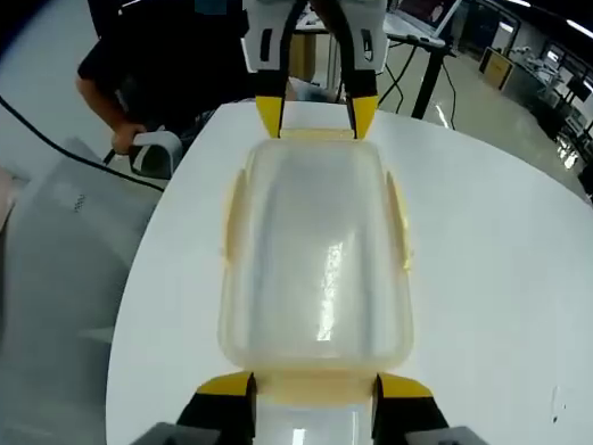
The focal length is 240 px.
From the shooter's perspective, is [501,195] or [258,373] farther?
[501,195]

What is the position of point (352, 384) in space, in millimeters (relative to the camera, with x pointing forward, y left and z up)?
(94, -26, -77)

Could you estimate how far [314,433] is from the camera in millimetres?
141

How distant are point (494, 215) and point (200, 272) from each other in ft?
1.257

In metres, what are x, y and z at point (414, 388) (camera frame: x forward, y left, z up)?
(0.072, -0.049, -0.067)

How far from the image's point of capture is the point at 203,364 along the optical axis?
6.94 inches

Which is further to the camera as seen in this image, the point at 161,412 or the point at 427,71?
the point at 427,71

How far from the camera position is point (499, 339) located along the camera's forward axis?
16.7cm

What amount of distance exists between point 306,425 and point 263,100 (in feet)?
0.872

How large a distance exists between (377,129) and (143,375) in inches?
17.50

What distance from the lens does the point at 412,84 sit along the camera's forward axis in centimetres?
201.9

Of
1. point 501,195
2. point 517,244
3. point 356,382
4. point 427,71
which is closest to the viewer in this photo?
point 356,382

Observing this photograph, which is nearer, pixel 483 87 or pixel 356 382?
pixel 356 382

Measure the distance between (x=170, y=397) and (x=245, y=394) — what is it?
15.9 centimetres

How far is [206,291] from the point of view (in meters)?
0.215

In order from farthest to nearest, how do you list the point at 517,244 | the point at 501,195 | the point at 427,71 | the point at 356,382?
the point at 427,71
the point at 501,195
the point at 517,244
the point at 356,382

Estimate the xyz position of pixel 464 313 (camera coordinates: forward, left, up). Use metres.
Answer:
(0.189, -0.173, -0.088)

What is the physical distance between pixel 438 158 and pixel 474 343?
0.866 ft

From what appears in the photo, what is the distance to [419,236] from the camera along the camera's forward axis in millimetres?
239

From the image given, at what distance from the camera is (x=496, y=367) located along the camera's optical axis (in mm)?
151

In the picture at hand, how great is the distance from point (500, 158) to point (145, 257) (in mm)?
600

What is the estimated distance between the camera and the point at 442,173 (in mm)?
294

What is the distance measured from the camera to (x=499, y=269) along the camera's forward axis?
0.212 meters
